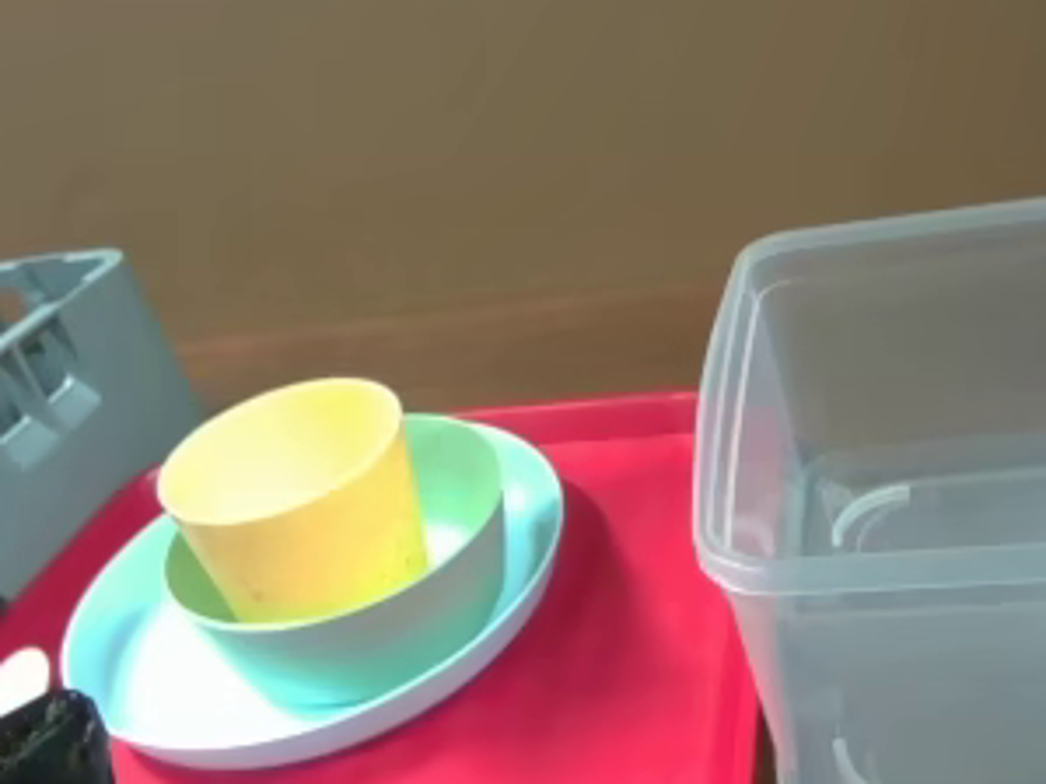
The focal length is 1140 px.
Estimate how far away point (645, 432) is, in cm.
48.9
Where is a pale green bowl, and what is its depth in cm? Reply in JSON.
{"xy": [341, 656], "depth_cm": 34.7}
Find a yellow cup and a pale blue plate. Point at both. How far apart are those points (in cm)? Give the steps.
Yellow cup: at (288, 481), depth ~ 34.9 cm
Pale blue plate: at (187, 708), depth ~ 37.6 cm
Offset across the image ~ 9.0 cm
Depth offset = 37.6 - 34.9 = 2.7 cm
Total distance = sqrt(offset across the image**2 + depth offset**2) = sqrt(9.0**2 + 2.7**2) = 9.4 cm
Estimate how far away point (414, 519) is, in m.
0.349
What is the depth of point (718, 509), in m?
0.261
